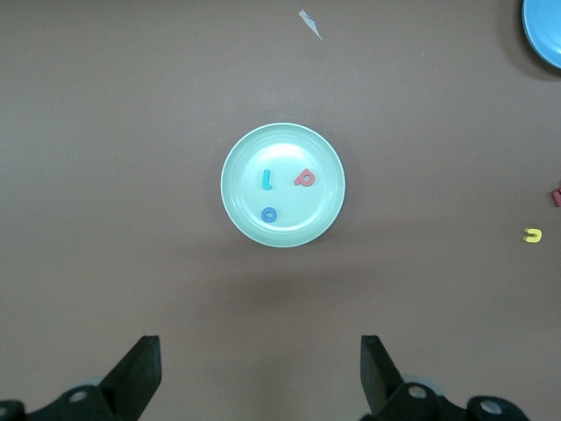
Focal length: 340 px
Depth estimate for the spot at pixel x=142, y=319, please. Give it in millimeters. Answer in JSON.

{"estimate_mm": 605}

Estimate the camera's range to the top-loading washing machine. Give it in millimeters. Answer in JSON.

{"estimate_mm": null}

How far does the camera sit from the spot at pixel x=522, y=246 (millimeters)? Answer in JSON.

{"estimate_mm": 572}

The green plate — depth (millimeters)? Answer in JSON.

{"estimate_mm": 549}

